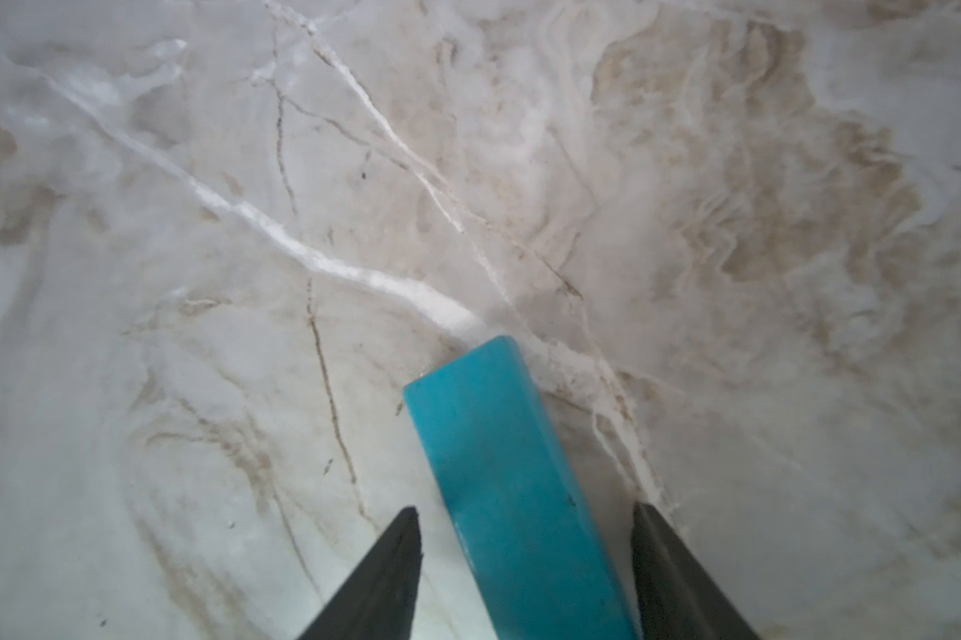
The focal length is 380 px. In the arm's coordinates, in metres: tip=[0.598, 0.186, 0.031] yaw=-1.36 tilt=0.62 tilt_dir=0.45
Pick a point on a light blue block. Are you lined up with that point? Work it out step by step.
Light blue block: pixel (522, 520)
Where the gripper would land if lowered straight down: (530, 527)
Offset right in the image ~ 0.000 m
Offset up in the image ~ 0.006 m
Image right, in the arm's axes = (cos(yaw), sin(yaw)) = (cos(-1.36), sin(-1.36)) = (0.209, -0.978)
Image up, in the arm's axes = (-sin(yaw), cos(yaw)) = (0.978, 0.209)
Move = offset right * image right + offset up * image up = 0.000 * (0.209, -0.978) + 0.006 * (0.978, 0.209) = (0.006, 0.001) m
New position = tip + move = (0.598, 0.186) + (0.006, 0.001) = (0.604, 0.187) m
Length of the move = sqrt(0.006**2 + 0.001**2) = 0.006 m
Lined up (within 0.02 m)? 0.006 < 0.02, so yes
